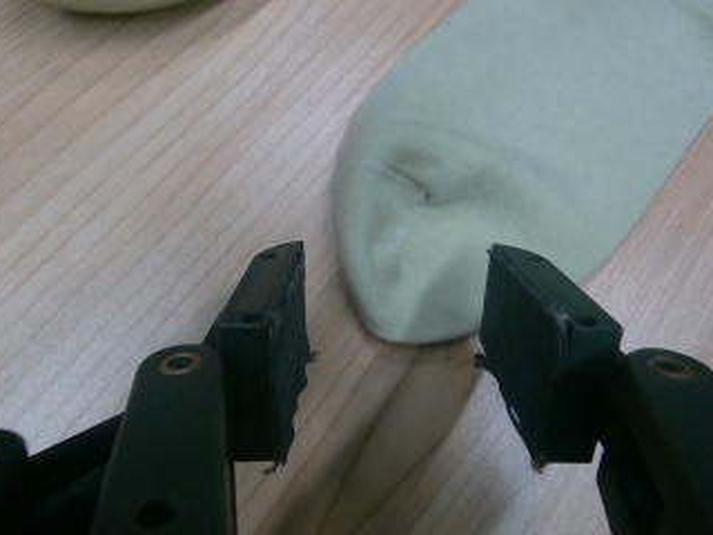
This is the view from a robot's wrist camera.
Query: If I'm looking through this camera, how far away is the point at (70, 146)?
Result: Close to 4.9 in.
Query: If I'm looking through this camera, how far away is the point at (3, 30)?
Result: Close to 5.3 in.
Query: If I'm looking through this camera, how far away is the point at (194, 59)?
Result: Close to 5.3 in.
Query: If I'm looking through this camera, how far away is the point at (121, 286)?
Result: Close to 4.4 in.
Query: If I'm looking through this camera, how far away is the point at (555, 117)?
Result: Close to 5.3 in.
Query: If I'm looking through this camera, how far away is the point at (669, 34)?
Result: Close to 5.7 in.
